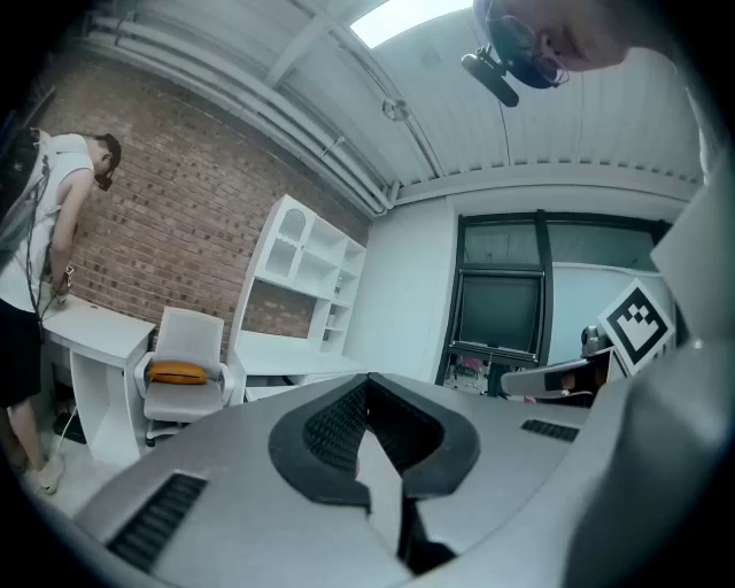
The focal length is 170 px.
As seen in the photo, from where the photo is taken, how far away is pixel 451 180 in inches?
64.82

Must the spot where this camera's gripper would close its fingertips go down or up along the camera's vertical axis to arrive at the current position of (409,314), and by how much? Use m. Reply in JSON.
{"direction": "down", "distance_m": 0.162}

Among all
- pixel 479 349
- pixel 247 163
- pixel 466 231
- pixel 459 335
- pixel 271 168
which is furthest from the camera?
pixel 466 231

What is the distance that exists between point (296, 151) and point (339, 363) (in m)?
1.966

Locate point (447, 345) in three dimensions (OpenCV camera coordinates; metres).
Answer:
(0.810, 0.530, 1.606)

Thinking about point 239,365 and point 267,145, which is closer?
point 239,365

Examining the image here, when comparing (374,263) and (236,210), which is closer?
(236,210)

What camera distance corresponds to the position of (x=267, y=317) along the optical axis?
139.8cm

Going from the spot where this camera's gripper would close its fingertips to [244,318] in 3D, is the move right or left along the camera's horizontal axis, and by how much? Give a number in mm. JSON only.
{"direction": "left", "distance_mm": 1003}

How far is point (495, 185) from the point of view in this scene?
134.9 centimetres

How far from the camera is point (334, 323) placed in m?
1.786

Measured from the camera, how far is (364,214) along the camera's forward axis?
2.279 metres

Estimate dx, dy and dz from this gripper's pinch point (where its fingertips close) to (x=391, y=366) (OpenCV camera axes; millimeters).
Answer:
(235, 676, 1498)

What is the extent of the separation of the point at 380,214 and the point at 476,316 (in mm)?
1665

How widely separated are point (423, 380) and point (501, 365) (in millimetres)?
830

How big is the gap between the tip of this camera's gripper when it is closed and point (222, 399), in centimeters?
132.2

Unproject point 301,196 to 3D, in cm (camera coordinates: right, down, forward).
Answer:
(-64.5, -95.4, 155.4)

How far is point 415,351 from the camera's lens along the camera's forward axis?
1.522m

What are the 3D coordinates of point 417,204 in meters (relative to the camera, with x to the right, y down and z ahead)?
(0.642, -1.094, 1.997)

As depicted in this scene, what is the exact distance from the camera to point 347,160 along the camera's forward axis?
1.396 meters

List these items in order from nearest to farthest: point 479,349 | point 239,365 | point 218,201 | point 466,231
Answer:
1. point 239,365
2. point 218,201
3. point 479,349
4. point 466,231

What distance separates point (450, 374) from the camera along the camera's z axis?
65.99 inches

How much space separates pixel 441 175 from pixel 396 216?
74.8cm

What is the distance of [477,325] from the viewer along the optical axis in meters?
1.605

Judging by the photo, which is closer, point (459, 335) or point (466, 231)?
point (459, 335)

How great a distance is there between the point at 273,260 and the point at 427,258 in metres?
1.419

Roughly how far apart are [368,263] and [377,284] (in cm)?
35.2
